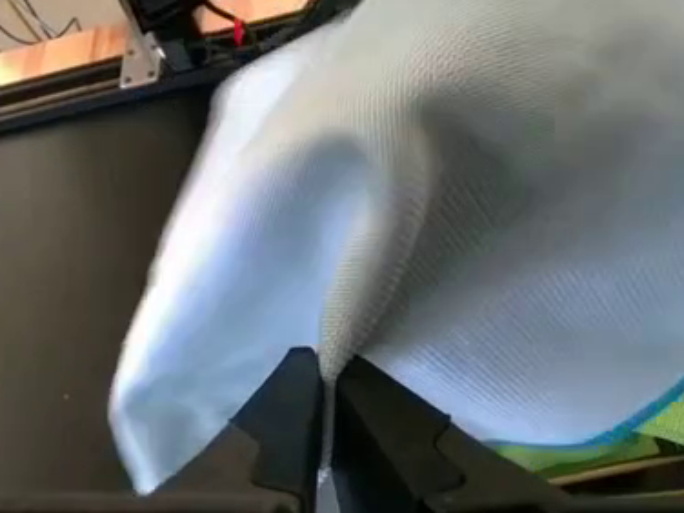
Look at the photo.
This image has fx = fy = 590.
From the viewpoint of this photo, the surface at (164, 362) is 11cm away.
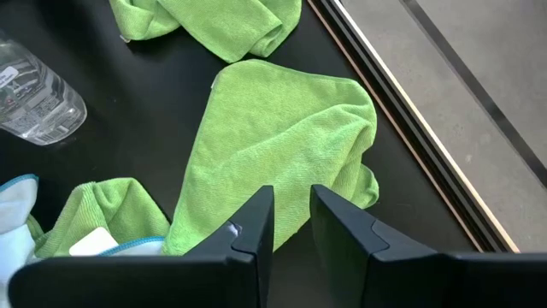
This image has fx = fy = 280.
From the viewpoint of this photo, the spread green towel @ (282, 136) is 34cm away.
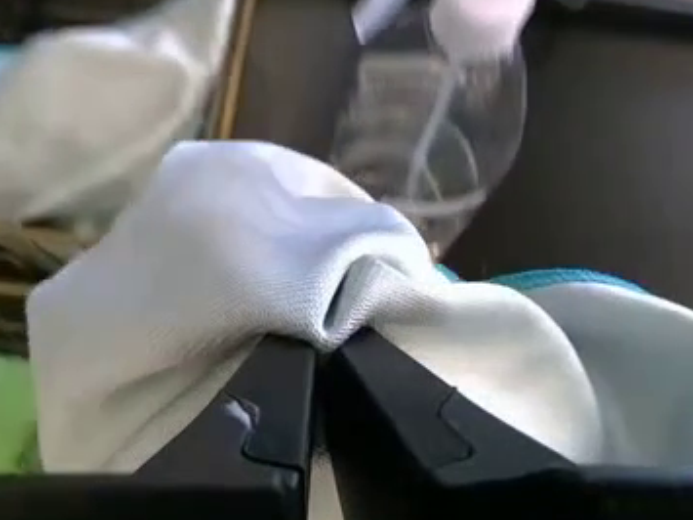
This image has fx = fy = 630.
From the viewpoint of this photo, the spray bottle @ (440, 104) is 29cm away.
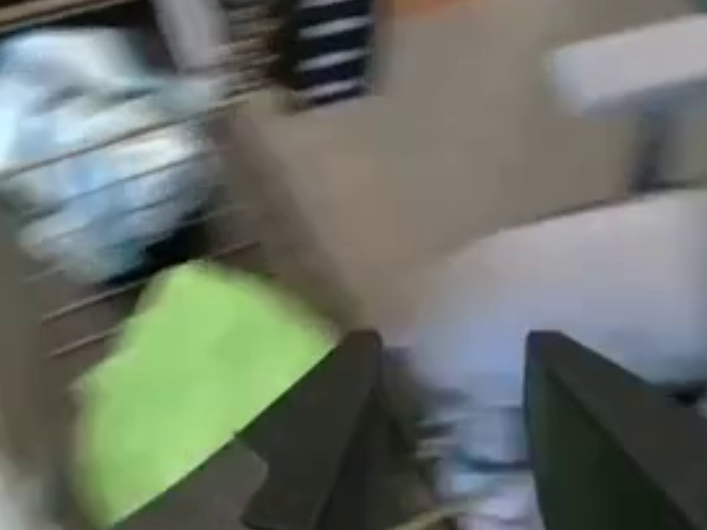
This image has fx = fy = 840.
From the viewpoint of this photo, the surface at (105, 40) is 70cm away.
